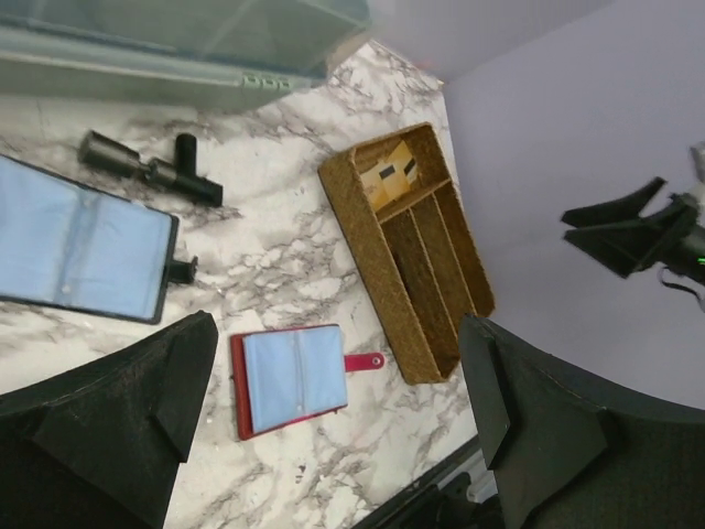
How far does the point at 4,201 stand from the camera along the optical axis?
302 mm

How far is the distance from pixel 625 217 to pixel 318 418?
0.46 meters

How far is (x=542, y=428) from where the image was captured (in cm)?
8.8

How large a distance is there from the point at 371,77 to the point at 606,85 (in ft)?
1.38

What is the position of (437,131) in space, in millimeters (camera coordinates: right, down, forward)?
(165, -280, 873)

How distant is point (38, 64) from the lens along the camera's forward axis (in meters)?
0.27

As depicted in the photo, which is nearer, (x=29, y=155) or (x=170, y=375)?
(x=170, y=375)

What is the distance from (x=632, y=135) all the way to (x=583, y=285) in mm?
274

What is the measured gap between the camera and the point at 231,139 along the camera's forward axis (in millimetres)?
477

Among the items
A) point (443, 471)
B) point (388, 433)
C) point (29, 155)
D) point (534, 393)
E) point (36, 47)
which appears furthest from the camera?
point (443, 471)

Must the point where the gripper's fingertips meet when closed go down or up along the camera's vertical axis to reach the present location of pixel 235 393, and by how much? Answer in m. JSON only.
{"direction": "down", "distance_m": 0.105}

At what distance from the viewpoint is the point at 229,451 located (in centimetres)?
41.4

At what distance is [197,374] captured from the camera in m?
0.14

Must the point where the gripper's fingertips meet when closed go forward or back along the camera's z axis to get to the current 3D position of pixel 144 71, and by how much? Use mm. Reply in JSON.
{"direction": "forward", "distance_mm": 143}

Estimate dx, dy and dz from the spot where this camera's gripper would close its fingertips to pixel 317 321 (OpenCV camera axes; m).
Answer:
(-0.041, 0.044, 0.384)

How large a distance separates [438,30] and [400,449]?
69.5 centimetres

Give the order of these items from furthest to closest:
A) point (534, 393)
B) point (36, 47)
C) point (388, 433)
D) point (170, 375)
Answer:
point (388, 433) → point (36, 47) → point (170, 375) → point (534, 393)

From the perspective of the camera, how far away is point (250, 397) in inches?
16.91

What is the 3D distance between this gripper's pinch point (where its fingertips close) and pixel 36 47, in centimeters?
24.7

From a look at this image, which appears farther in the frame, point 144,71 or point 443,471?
point 443,471

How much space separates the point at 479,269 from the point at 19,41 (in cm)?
68.7

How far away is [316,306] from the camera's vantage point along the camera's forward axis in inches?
21.05

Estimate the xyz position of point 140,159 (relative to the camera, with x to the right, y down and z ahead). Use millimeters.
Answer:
(-187, -96, 372)

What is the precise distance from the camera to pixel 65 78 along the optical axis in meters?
0.30

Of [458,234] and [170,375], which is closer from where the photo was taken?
[170,375]

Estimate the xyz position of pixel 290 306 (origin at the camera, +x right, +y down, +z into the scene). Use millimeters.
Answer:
(-77, 43, 502)

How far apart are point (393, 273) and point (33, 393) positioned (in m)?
0.50
